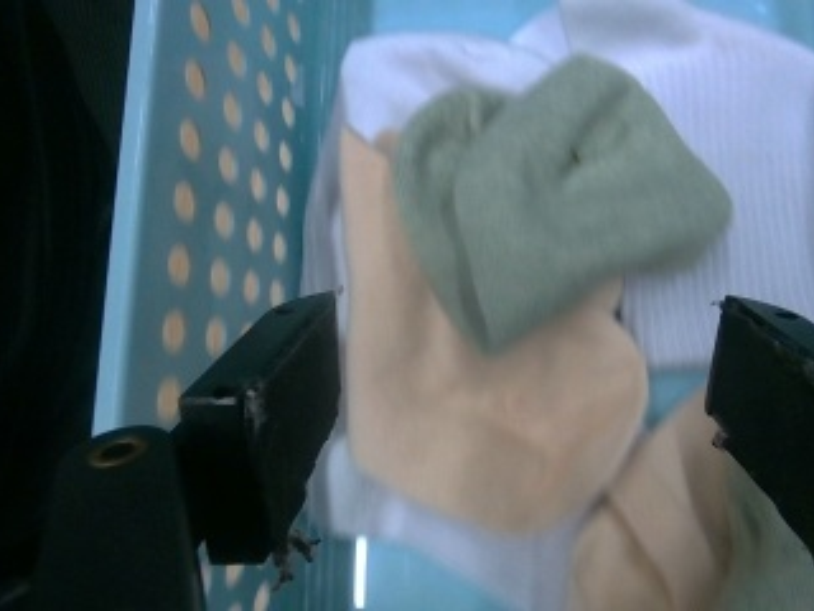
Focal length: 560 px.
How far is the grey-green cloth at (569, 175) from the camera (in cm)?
15.7
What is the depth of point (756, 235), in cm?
17.3
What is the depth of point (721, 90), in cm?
17.6
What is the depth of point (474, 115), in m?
0.157
